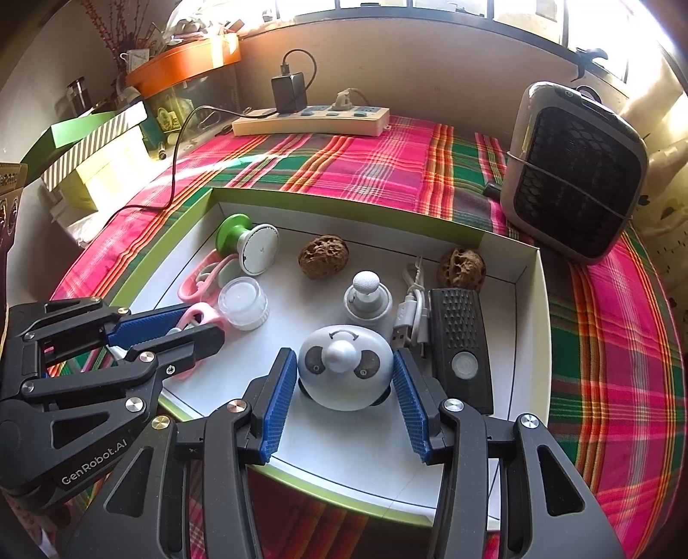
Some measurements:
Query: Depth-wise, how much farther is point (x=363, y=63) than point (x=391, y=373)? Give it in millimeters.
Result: 249mm
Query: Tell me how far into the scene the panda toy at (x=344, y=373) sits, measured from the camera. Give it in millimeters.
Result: 107mm
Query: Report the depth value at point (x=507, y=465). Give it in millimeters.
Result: 59mm
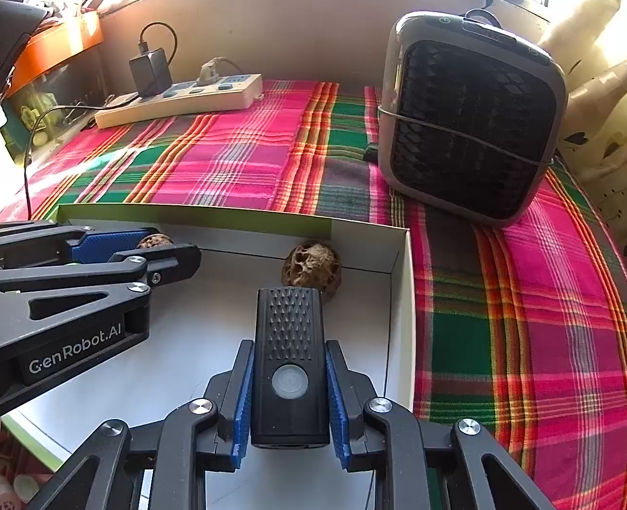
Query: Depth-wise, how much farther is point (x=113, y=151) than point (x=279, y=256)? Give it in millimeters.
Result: 114mm
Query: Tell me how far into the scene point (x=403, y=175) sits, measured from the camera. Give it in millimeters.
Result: 188mm
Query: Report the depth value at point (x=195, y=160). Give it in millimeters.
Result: 246mm
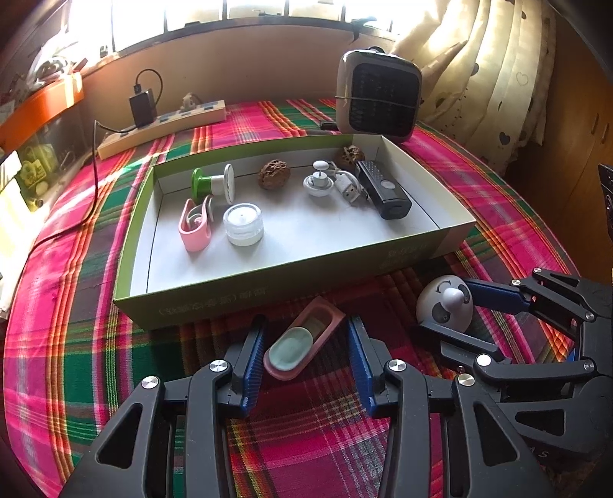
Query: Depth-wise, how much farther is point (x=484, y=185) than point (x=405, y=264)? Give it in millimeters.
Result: 115mm
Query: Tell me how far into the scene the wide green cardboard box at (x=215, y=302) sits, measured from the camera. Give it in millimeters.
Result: 114mm
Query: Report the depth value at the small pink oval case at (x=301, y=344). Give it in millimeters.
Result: 102mm
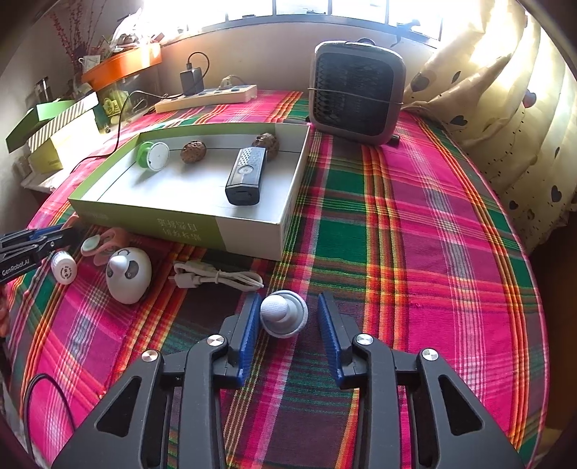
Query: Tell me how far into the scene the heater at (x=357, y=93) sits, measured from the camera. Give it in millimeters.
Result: 208mm
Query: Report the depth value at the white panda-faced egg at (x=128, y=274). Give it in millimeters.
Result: 120mm
